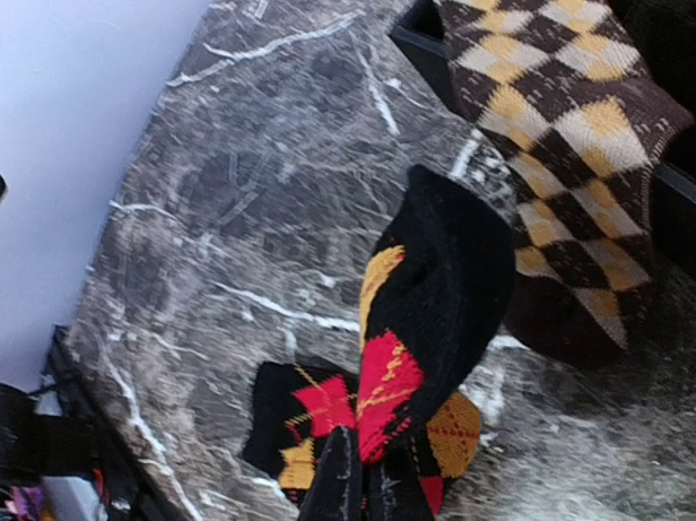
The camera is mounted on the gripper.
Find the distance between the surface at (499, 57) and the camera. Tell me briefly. The depth at the surface at (499, 57) is 152 mm.
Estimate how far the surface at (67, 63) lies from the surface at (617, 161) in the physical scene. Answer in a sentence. The actual distance between the surface at (617, 161) and the surface at (67, 63) is close to 577 mm.
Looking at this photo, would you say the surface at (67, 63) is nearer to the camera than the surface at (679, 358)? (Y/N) N
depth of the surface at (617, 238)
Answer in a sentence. Seen from the camera, the surface at (617, 238) lies at a depth of 151 mm.
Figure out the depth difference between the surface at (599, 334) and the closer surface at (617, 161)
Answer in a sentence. Along the optical axis, the surface at (599, 334) is offset behind the surface at (617, 161) by 41 mm.
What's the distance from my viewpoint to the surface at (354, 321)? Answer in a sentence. The surface at (354, 321) appears at a camera distance of 258 mm.
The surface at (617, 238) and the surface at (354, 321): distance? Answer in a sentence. The direct distance between the surface at (617, 238) and the surface at (354, 321) works out to 152 mm.
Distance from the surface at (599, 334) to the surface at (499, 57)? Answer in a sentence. From the surface at (499, 57) to the surface at (599, 334) it is 119 mm.
